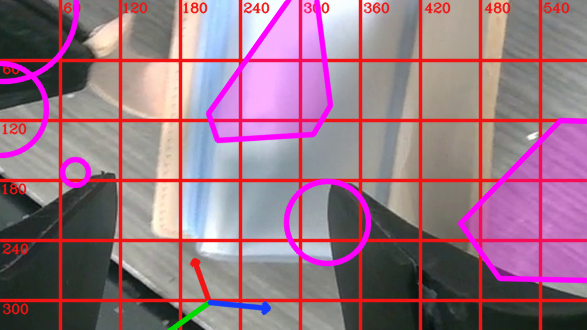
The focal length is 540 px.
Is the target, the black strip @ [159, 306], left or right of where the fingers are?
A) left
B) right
A) left
